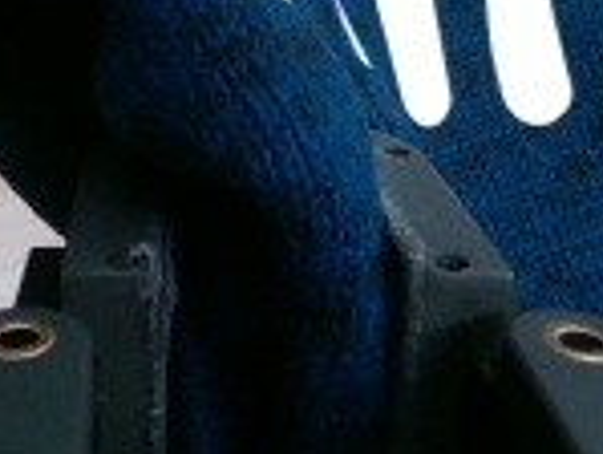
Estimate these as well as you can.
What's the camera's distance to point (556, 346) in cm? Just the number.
8
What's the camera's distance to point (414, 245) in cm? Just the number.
8
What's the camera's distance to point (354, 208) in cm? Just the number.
8
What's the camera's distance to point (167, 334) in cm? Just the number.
9
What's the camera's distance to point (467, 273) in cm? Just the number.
8
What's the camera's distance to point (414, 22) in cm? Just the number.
12
